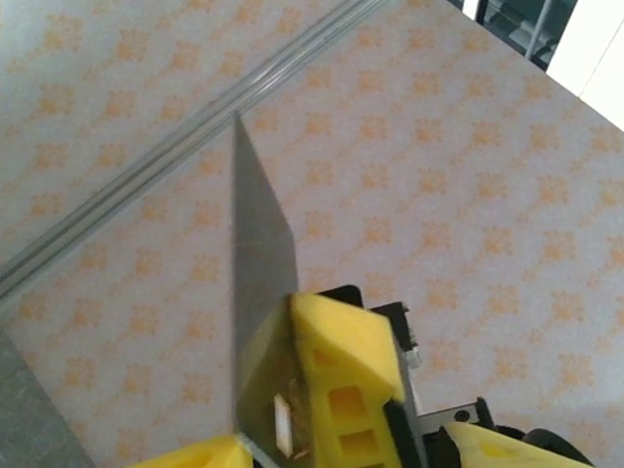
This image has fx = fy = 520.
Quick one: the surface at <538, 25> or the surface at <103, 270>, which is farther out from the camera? The surface at <538, 25>.
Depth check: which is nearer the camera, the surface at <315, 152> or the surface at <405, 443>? The surface at <405, 443>.
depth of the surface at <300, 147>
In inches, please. Approximately 35.4 in.
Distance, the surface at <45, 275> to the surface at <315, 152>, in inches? Approximately 19.2 in.
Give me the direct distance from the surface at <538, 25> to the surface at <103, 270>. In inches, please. Approximately 97.5 in.
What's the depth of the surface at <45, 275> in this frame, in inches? Approximately 34.2 in.
